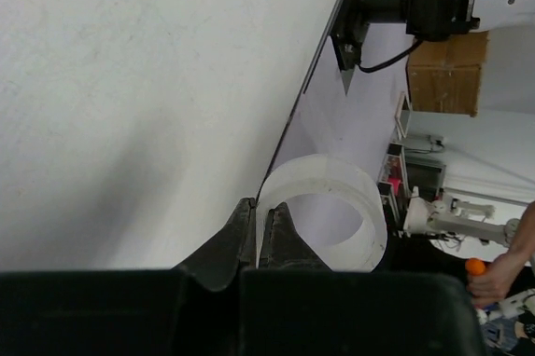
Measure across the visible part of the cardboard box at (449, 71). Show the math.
Physical size ≈ 16.1 cm
Opposite edges: (407, 67), (480, 74)
Size in pixels = √((480 - 407)² + (74 - 67)²) = 73 px
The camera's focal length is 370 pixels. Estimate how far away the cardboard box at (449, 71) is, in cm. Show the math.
Distance = focal length · physical size / size in pixels = 370 · 16.1 / 73 = 81.6 cm
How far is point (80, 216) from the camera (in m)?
0.197
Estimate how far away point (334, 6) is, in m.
0.448
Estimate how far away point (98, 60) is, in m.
0.189
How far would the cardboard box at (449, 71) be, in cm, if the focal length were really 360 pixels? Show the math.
Distance = focal length · physical size / size in pixels = 360 · 16.1 / 73 = 79.4 cm
